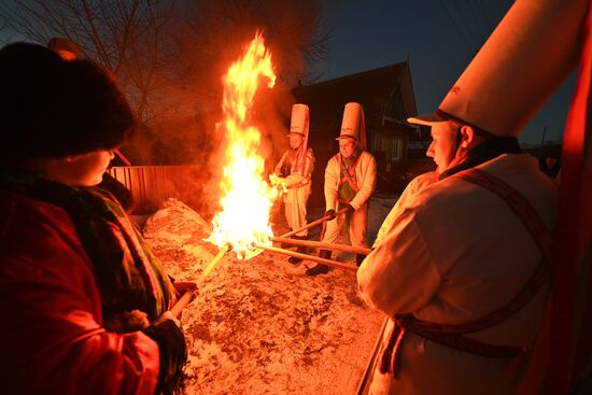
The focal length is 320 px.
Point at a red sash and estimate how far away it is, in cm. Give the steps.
Location: (494, 316)
Edges: (395, 375), (533, 209)
Size in the image = √((533 - 395)² + (375 - 209)²) = 216 px
Real size ≈ 57.4 cm
Distance = focal length × real size / size in the image = 320 × 57.4 / 216 = 85.0 cm
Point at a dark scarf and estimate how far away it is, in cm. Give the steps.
Location: (484, 154)
Edges: (438, 177), (517, 139)
Size in the image = √((517 - 438)² + (177 - 139)²) = 88 px
Real size ≈ 25.1 cm
Distance = focal length × real size / size in the image = 320 × 25.1 / 88 = 91.3 cm
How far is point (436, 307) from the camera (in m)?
0.879
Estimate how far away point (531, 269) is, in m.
0.844
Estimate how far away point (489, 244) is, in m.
0.831
